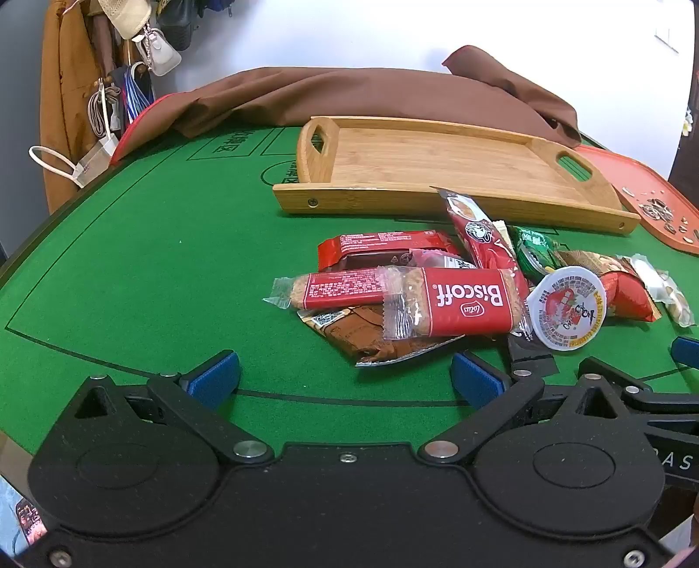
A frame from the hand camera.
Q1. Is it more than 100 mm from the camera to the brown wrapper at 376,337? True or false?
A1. true

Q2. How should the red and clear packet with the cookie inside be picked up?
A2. Grip it gently by its sides so the cookie inside doesn't break.

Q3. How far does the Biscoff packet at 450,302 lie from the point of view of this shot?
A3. Measured from the camera, the Biscoff packet at 450,302 is 151 mm away.

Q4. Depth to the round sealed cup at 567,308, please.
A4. Relative to the camera, the round sealed cup at 567,308 sits at a depth of 150 mm.

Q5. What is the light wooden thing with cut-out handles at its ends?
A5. It is a wooden serving tray.

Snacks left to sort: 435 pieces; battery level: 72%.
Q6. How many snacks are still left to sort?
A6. There are 435 pieces left to sort.

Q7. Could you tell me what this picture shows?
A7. A black gripper with blue pads faces a pile of packaged snacks on a green table, with a wooden tray and a brown cloth behind them.

